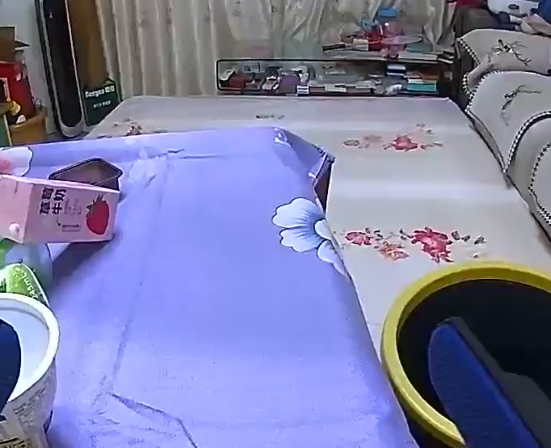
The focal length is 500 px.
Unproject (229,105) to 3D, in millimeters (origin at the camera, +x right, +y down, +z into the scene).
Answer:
(-230, -606, 2490)

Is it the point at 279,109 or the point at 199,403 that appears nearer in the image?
the point at 199,403

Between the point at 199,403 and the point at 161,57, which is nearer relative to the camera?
the point at 199,403

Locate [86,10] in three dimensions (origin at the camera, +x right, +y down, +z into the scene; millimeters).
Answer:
(-1143, -1310, 2687)

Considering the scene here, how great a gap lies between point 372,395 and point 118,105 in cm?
290.4

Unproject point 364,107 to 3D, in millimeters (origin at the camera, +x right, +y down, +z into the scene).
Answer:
(442, -558, 2353)

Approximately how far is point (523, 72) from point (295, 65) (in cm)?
131.1

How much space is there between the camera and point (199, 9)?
275.3 centimetres

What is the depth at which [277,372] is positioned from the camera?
322mm

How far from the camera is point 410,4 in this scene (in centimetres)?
265.5

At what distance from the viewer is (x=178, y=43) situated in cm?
287.2

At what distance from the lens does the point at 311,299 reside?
0.38 metres

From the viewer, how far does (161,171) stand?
562 millimetres

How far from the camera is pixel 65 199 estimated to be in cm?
38.2

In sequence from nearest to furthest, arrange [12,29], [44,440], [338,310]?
[44,440] < [338,310] < [12,29]

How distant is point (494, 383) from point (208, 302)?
0.31 m

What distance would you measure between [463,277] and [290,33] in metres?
2.68

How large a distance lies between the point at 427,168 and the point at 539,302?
137.8 cm

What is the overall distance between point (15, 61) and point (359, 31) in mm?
1955

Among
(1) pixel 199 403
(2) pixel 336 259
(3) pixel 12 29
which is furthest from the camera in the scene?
(3) pixel 12 29

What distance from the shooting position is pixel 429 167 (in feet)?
5.81

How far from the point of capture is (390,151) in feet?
6.26

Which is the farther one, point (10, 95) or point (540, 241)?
point (10, 95)
